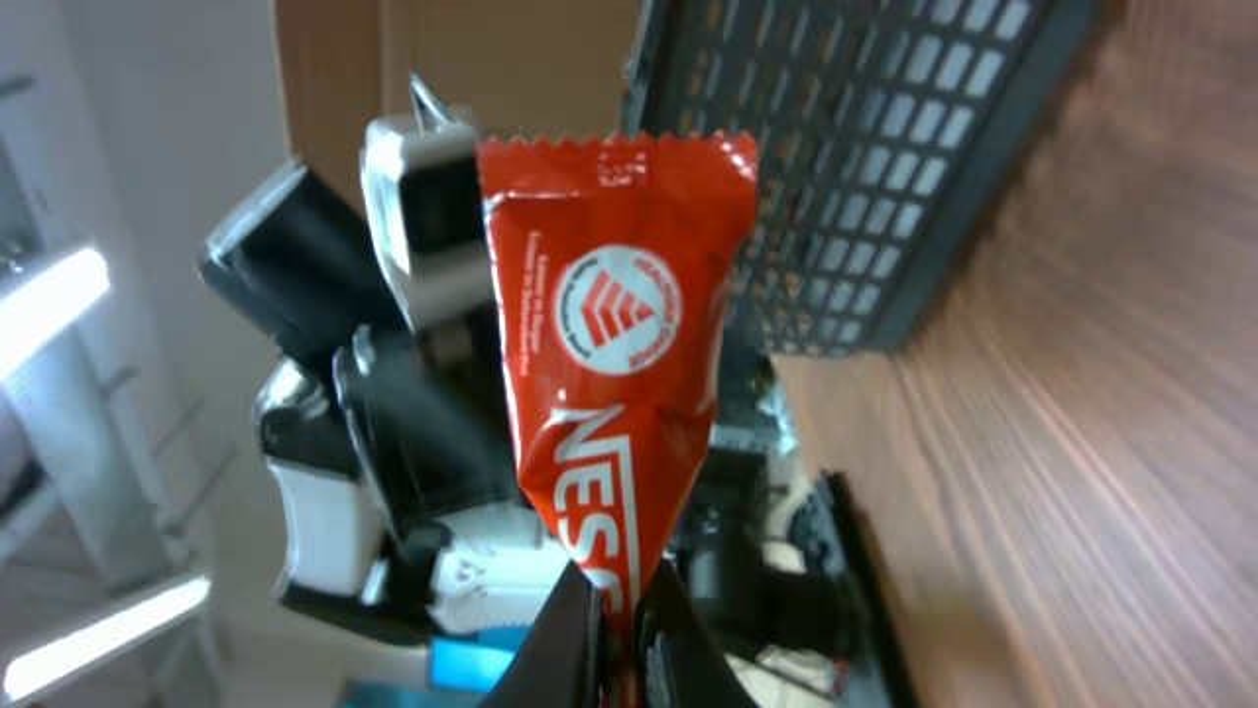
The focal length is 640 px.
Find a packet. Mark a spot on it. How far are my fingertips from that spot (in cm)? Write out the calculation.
Where the fingertips would meet: pixel (621, 586), depth ≈ 9.5 cm
Packet: pixel (618, 215), depth ≈ 7.6 cm
Ahead = object depth - fingertip depth = 7.6 - 9.5 = -1.9 cm
Right of the fingertips ≈ 0.0 cm
Down from the fingertips ≈ -5.1 cm
Distance = sqrt(ahead^2 + right^2 + down^2) = sqrt((-1.9)^2 + 0.0^2 + (-5.1)^2) = 5.4 cm
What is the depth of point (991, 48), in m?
0.403
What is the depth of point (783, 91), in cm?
42.0
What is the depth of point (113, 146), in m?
2.498
